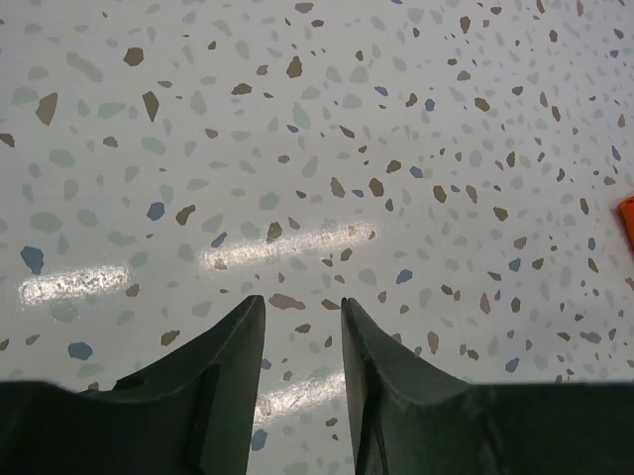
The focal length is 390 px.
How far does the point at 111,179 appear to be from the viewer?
29.7 cm

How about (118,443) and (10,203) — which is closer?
(118,443)

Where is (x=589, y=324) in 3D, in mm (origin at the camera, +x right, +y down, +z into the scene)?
(296, 93, 423)

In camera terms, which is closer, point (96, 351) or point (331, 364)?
point (96, 351)

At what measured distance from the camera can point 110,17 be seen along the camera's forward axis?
0.321 m

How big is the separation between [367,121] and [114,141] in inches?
8.90

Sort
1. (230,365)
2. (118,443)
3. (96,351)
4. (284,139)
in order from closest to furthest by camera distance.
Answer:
(118,443) → (230,365) → (96,351) → (284,139)

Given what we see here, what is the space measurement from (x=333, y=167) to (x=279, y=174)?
0.052m

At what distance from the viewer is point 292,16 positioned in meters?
0.377

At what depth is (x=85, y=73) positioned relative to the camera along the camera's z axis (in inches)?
12.04

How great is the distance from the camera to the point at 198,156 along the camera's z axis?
0.322 meters

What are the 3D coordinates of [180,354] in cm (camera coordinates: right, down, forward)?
(-3.3, 2.6, 8.9)

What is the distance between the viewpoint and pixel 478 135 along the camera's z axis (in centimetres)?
42.3

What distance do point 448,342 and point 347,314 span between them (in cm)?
26.9

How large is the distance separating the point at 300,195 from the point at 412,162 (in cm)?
12.5

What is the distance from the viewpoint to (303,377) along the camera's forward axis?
316 millimetres

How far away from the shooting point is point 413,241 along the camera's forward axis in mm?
372

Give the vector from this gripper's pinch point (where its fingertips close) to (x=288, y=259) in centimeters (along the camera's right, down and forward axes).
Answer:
(-2.1, -0.8, 18.2)

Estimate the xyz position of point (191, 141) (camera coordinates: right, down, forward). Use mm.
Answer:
(-110, -84, 323)

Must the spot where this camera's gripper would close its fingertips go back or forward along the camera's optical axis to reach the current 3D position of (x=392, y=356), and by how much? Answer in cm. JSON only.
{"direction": "back", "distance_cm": 6.0}

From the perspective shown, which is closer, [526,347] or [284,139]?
[284,139]

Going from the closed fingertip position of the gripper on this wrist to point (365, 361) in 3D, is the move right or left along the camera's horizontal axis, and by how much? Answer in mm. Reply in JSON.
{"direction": "right", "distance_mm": 17}

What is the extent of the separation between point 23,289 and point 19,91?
150 mm

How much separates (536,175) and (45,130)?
0.480 m

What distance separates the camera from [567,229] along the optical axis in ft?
1.442

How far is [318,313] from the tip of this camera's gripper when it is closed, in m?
0.185

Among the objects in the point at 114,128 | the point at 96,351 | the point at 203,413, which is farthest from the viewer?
the point at 114,128
